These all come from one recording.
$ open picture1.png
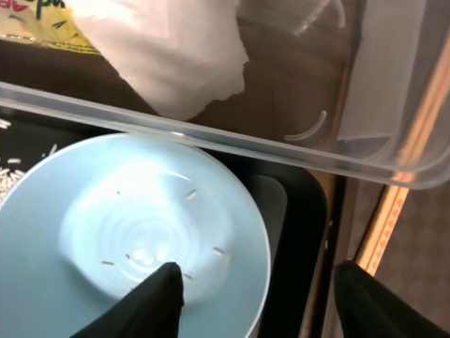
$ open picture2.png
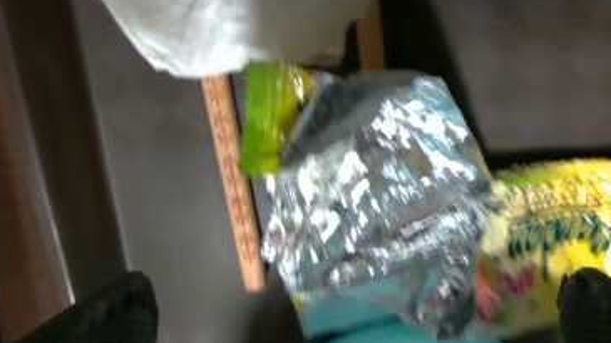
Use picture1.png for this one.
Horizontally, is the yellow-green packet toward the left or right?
Left
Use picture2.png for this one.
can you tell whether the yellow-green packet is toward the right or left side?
Right
